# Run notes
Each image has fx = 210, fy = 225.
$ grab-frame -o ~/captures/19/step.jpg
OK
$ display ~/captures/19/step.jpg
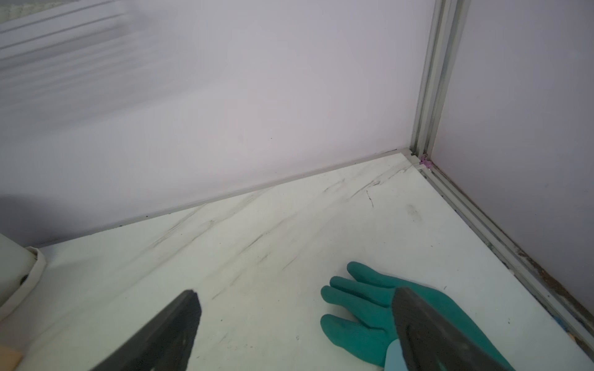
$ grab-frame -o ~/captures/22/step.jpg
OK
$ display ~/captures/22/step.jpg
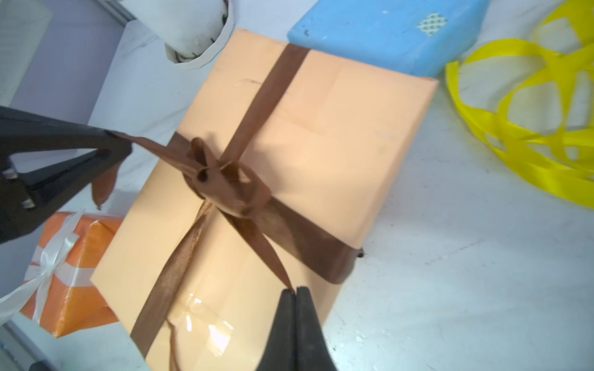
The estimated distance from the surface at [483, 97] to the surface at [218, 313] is 31.1 cm.
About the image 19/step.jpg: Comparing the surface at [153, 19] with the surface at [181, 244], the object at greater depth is the surface at [181, 244].
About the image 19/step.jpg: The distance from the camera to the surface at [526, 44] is 23.6 cm.
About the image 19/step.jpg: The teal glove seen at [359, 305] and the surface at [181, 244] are 31.0 cm apart.
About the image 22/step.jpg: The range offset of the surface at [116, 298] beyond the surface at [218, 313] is 3.0 cm.
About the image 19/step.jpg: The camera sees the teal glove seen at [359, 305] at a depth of 22.8 cm.
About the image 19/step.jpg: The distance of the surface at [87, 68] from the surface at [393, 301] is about 45.0 cm.
